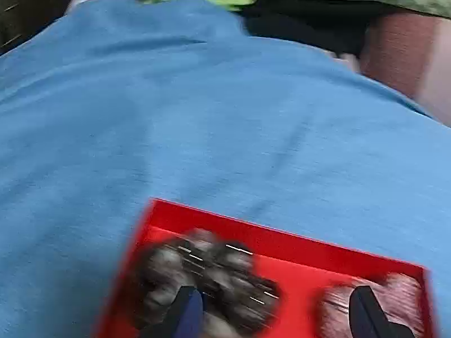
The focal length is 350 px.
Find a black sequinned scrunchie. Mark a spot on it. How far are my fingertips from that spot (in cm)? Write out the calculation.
Where the fingertips would meet: pixel (276, 294), depth ≈ 13.1 cm
Black sequinned scrunchie: pixel (218, 296), depth ≈ 20.3 cm
Ahead = object depth - fingertip depth = 20.3 - 13.1 = 7.2 cm
Right of the fingertips ≈ -3.5 cm
Down from the fingertips ≈ 2.1 cm
Total distance = √(ahead² + right² + down²) = √(7.2² + (-3.5)² + 2.1²) = 8.3 cm
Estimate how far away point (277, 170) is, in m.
0.351
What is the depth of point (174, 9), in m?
0.488
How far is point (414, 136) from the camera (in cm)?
47.5
